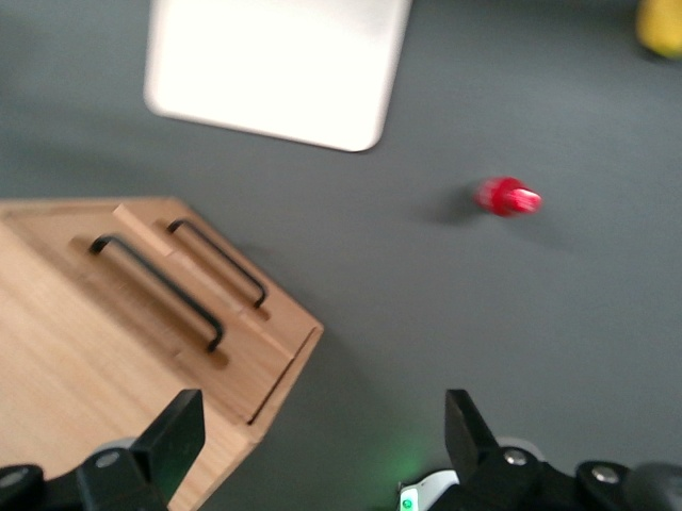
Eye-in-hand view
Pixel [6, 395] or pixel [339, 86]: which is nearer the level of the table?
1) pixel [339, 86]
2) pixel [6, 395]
1) pixel [339, 86]
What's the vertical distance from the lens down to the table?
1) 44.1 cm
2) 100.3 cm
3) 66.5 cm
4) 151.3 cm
3) 66.5 cm
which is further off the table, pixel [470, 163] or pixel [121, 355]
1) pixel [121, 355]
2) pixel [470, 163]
1) pixel [121, 355]
